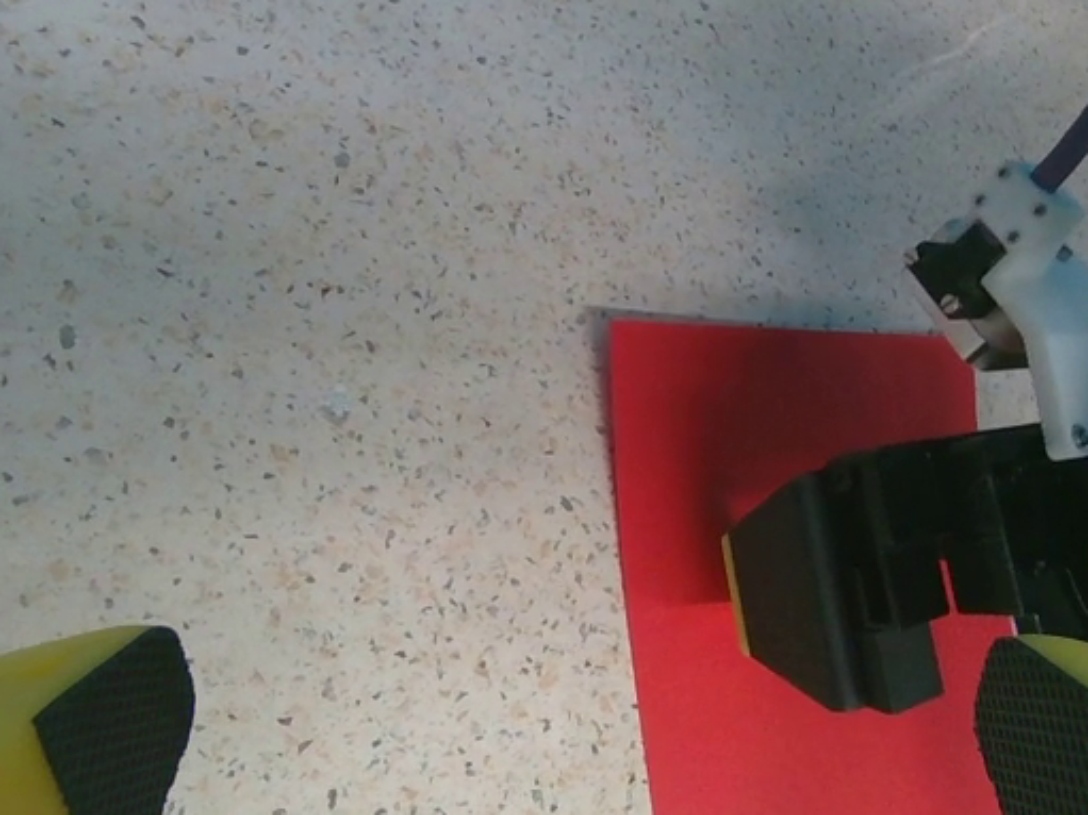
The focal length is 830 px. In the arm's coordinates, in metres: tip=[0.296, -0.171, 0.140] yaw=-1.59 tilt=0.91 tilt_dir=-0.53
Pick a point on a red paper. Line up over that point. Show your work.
Red paper: at (771, 784)
Going straight down, the gripper lands at: (301, 638)
Offset right in the image ~ 0.149 m
Offset up in the image ~ -0.045 m
Image right, in the arm's axes = (cos(yaw), sin(yaw)) = (cos(-1.59), sin(-1.59)) = (-0.019, -1.000)
Image up, in the arm's axes = (-sin(yaw), cos(yaw)) = (1.000, -0.019)
Move = offset right * image right + offset up * image up = 0.149 * (-0.019, -1.000) + (-0.045) * (1.000, -0.019) = (-0.048, -0.148) m
Goal = tip + move = (0.296, -0.171) + (-0.048, -0.148) = (0.248, -0.319) m
Length of the move = sqrt((-0.048)**2 + (-0.148)**2) = 0.156 m
Already lined up (within 0.02 m)? 0.156 >= 0.02, so no
